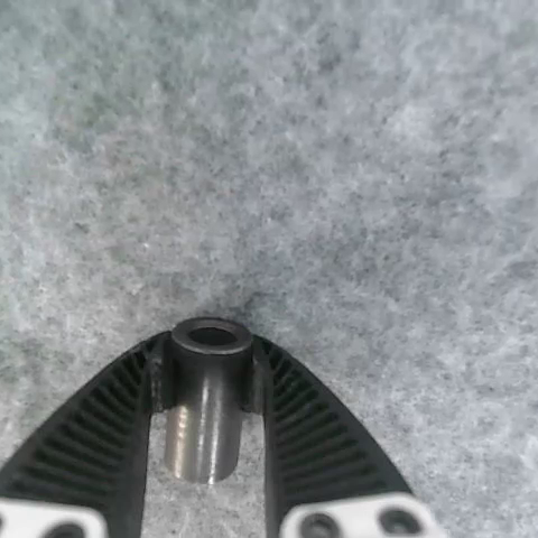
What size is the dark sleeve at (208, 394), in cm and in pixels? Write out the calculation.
True span ≈ 3.8 cm
Opposite edges: (207, 483), (209, 318)
Apparent span = √((209 − 207)² + (483 − 318)²) = 165 px
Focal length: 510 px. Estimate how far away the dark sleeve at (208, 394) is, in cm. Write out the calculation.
Depth = focal length × true span / apparent span = 510 × 3.8 / 165 = 11.7 cm
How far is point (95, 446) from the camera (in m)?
0.091
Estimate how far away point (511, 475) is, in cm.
12.9
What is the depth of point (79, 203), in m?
0.116
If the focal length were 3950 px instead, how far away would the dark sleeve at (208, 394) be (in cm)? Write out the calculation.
Depth = focal length × true span / apparent span = 3950 × 3.8 / 165 = 91.0 cm
